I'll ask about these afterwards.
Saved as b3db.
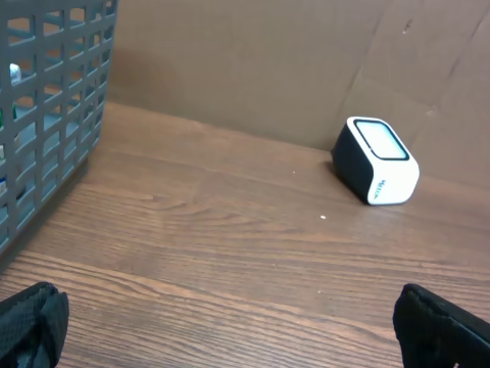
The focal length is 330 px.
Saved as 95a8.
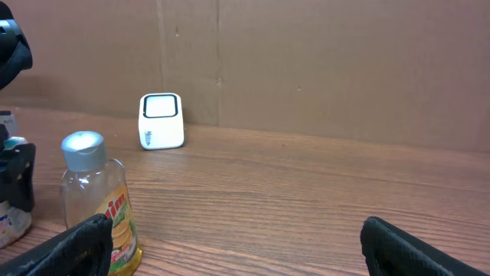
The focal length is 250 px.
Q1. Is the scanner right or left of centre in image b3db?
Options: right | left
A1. right

